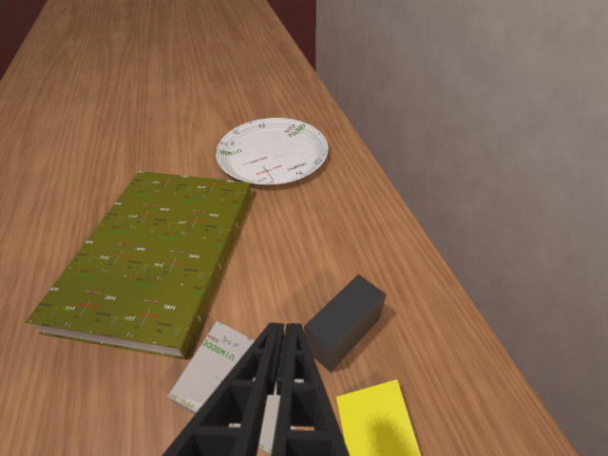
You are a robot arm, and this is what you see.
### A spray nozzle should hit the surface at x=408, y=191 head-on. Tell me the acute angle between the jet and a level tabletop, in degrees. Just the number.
0

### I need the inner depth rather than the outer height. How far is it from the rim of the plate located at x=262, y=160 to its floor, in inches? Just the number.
0.5

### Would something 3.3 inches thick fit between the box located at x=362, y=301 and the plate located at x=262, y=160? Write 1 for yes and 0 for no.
1

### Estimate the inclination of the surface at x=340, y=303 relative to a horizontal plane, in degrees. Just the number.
0

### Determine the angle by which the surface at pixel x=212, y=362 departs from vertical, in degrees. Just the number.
76

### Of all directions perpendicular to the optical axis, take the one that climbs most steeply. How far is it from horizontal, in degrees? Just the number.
42

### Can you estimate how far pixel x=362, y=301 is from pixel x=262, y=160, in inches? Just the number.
11.2

